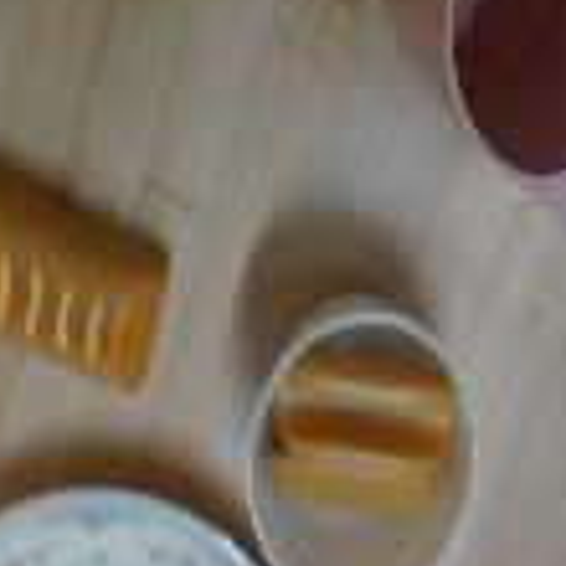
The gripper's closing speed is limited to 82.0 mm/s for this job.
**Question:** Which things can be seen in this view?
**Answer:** White cup, pink cup, patterned dish, orange gripper fingers, wooden table

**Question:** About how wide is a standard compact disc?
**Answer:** About 12 cm

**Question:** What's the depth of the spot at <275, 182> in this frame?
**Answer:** about 0.283 m

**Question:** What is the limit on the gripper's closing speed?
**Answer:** 82.0 mm/s

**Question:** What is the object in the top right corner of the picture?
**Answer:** A pink cup

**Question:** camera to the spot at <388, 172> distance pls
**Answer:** about 0.283 m

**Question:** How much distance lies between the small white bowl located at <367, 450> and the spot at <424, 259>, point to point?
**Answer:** about 0.070 m

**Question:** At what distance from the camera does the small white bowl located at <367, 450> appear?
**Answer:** about 0.279 m

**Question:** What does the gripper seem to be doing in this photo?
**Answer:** It seems to be reaching in to grasp a cup by its rim.

